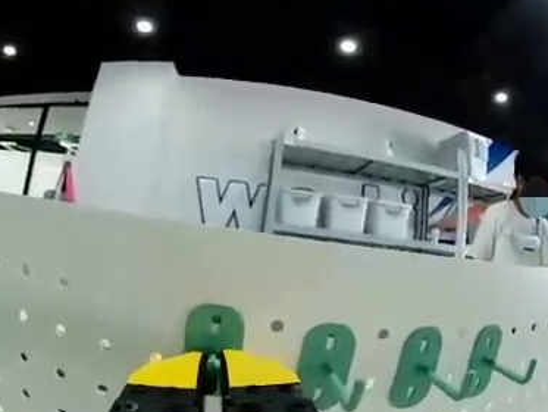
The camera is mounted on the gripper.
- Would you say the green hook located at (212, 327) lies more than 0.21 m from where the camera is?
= no
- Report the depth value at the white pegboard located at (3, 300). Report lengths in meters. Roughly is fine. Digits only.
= 0.1
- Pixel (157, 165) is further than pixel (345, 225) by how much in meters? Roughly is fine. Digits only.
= 0.3
